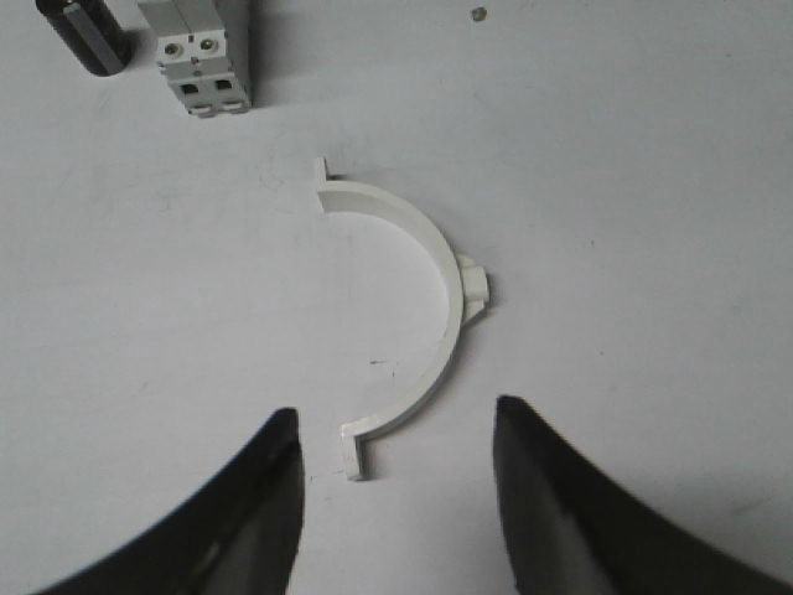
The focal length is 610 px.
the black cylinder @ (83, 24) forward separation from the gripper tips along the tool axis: 24.2 centimeters
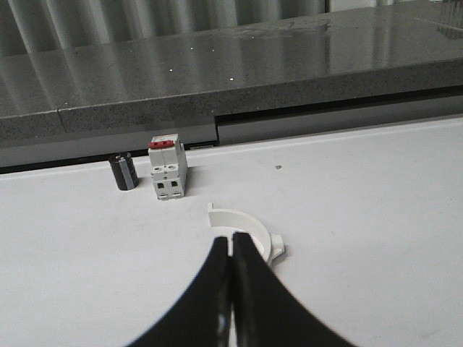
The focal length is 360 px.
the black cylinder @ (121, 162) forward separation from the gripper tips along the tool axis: 34.6 centimeters
